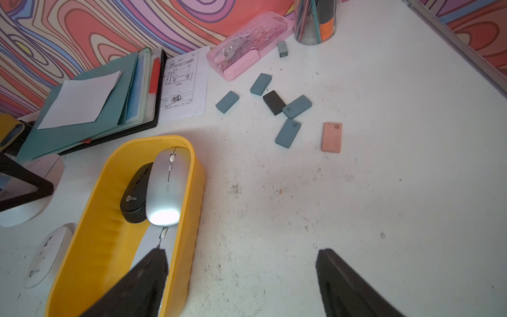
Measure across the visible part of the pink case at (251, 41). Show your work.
Real size ≈ 20.5 cm
Edges: (214, 70), (284, 17)
Apparent size = √((284 − 214)² + (70 − 17)²) = 88 px
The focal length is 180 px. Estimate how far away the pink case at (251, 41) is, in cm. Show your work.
Depth = focal length × real size / apparent size = 180 × 20.5 / 88 = 41.9 cm
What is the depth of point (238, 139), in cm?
33.0
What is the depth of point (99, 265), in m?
0.27
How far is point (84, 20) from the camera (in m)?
0.41
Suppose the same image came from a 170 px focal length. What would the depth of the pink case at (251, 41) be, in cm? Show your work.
Depth = focal length × real size / apparent size = 170 × 20.5 / 88 = 39.6 cm
